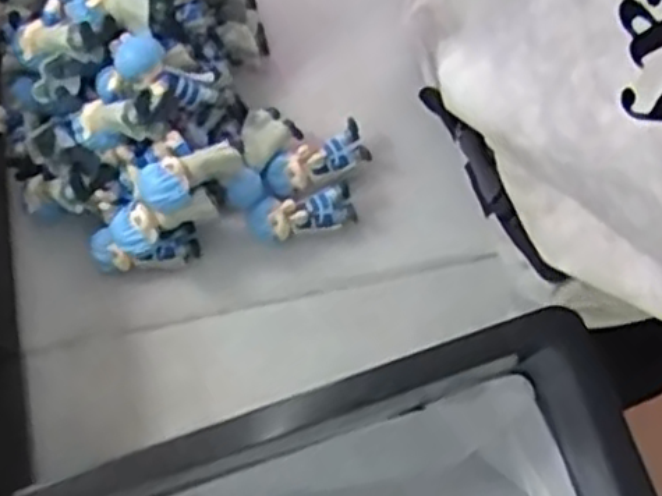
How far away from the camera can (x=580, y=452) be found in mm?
490

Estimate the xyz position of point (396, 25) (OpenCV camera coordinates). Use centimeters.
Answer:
(4.2, -14.1, 56.3)

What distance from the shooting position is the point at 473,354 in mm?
430

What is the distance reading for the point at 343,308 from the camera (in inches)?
21.07

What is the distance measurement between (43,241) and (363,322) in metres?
0.201

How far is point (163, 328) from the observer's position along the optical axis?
0.525 m

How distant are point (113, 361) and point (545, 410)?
24.8 centimetres

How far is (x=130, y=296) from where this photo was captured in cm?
52.2

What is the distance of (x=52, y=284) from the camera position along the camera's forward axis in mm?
539

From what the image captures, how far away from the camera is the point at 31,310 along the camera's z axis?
53.0 centimetres

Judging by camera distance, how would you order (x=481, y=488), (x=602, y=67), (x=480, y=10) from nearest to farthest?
(x=602, y=67), (x=480, y=10), (x=481, y=488)

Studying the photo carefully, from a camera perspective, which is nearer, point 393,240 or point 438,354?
point 438,354

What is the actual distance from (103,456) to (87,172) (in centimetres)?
16.4

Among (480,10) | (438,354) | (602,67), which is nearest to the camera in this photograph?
(602,67)

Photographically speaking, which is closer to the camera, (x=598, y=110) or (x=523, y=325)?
(x=598, y=110)

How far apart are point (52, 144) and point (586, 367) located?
1.016 feet

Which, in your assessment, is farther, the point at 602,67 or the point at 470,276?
the point at 470,276

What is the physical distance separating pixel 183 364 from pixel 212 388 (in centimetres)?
2.3

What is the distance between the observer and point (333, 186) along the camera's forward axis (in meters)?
0.521

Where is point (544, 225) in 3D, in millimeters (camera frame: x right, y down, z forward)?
(97, -10, 404)

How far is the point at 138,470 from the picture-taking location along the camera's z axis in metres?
0.418

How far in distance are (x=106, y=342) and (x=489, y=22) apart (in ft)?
0.949

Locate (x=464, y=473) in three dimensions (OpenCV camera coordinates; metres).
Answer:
(0.073, 0.124, 0.490)
